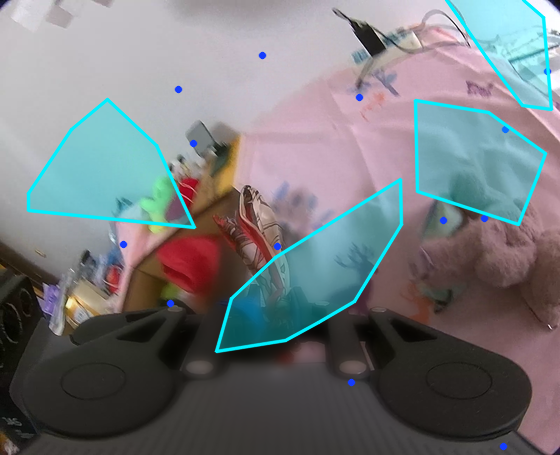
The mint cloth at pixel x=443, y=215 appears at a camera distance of 7 inches.
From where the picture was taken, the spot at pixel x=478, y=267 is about 5 inches away.
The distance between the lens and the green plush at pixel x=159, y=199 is 29 inches.
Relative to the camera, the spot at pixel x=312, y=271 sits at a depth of 12 inches.
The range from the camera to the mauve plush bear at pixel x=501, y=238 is 5 inches.
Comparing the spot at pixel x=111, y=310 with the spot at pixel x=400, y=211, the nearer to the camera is the spot at pixel x=400, y=211.
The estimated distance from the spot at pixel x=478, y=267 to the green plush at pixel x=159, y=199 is 31 inches.
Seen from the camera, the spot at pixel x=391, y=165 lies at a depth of 12 inches.
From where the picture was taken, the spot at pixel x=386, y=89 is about 15 inches away.
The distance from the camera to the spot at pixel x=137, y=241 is 31 inches.
